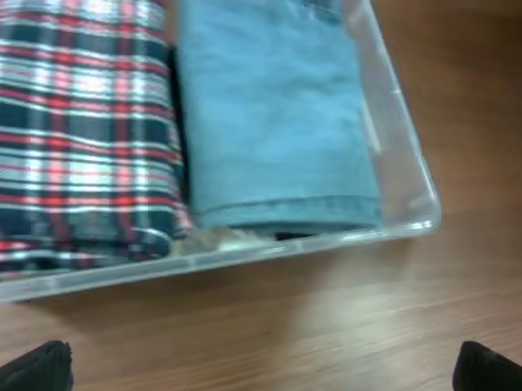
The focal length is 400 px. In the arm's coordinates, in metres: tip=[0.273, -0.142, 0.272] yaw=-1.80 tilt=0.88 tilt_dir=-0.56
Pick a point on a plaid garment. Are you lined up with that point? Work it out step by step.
Plaid garment: at (58, 200)
Where the gripper would land if lowered straight down: (141, 367)
Gap right in the image ≈ -0.073 m
Gap up in the image ≈ 0.093 m
Image right, in the arm's axes = (cos(yaw), sin(yaw)) = (cos(-1.80), sin(-1.80)) = (-0.227, -0.974)
Image up, in the arm's axes = (-sin(yaw), cos(yaw)) = (0.974, -0.227)
Move = gap right × image right + gap up × image up = -0.073 × (-0.227, -0.974) + 0.093 × (0.974, -0.227) = (0.107, 0.050) m
Target = tip + move = (0.273, -0.142) + (0.107, 0.050) = (0.380, -0.092) m
Length of the move = √(0.107² + 0.050²) = 0.118 m
Lined up (within 0.02 m)? 0.118 ≥ 0.02, so no
